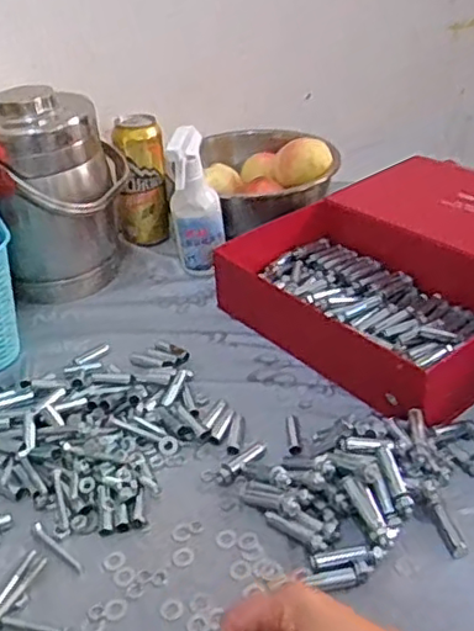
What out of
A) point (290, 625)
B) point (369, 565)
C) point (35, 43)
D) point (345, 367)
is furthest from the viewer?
point (35, 43)

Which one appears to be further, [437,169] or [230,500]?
[437,169]

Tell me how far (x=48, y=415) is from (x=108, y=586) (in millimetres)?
180

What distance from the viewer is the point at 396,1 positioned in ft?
4.34

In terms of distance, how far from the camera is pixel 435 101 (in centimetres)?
143.6

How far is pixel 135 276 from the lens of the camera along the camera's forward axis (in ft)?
2.95

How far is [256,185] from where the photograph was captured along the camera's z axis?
925mm

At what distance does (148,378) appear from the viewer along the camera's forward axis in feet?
2.29

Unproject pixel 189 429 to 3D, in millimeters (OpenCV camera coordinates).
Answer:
(-43, 100, 645)

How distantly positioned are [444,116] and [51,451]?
115.8 cm

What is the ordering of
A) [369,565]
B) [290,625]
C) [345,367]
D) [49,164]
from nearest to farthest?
[290,625]
[369,565]
[345,367]
[49,164]

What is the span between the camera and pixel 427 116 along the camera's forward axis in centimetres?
145.9

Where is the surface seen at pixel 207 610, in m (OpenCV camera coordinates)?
(-0.020, 0.203, 0.509)

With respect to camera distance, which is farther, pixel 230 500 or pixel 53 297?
pixel 53 297

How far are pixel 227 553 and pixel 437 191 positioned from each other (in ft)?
1.71

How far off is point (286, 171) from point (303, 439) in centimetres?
41.5

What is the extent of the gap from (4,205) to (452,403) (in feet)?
1.71

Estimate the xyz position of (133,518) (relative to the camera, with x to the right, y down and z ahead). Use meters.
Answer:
(-0.081, 0.157, 0.570)

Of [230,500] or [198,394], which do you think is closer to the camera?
[230,500]

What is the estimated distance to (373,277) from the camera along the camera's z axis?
31.56 inches

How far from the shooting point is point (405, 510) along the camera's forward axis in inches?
21.57

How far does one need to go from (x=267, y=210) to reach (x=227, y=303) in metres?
0.17

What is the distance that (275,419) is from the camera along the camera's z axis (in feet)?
2.14
